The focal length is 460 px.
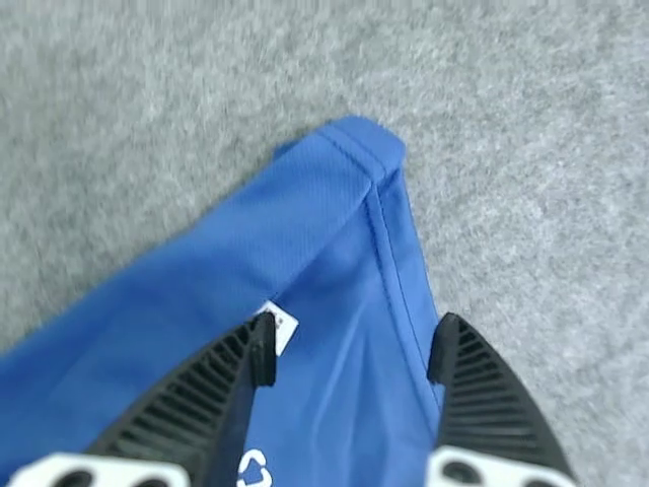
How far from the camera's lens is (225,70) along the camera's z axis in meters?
0.190

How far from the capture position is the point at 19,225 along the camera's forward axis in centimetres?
20.7

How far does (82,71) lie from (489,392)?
204 millimetres

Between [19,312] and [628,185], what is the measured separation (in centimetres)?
25.2

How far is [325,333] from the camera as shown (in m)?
0.178

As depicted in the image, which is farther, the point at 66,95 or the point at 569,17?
the point at 66,95

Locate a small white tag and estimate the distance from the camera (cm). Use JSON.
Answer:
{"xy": [283, 323], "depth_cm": 17.9}

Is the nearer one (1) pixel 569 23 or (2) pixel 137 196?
(1) pixel 569 23

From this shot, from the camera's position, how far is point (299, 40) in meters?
0.185

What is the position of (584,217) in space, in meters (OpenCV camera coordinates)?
(0.095, -0.007, 0.165)

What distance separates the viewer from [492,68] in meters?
0.172

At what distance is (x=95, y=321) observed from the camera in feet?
0.590

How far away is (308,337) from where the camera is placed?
178 mm

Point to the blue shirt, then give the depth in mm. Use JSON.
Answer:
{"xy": [335, 234], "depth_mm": 172}

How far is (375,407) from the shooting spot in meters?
0.175

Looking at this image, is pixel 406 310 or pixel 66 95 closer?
pixel 406 310

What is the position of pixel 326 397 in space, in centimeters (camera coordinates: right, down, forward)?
(0.3, 6.1, 17.7)

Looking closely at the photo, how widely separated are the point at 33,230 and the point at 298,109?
0.130m

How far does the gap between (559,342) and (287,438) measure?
10.7 centimetres
